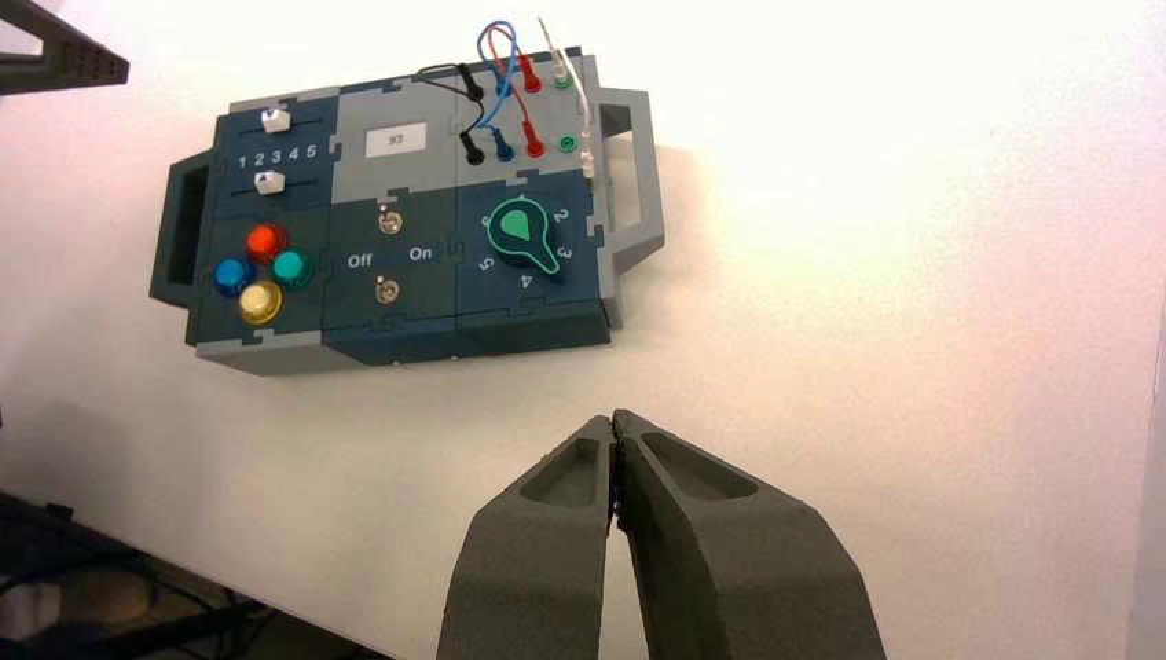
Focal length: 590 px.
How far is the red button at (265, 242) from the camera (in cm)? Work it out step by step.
Real size ≈ 3.3 cm
Endpoints: (249, 258), (281, 227)
Apparent size = √((281 − 249)² + (258 − 227)²) = 45 px
Distance from the camera = focal length × real size / apparent size = 590 × 3.3 / 45 = 43.3 cm
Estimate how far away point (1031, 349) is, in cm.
41.5
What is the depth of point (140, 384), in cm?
51.8
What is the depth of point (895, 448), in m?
0.412
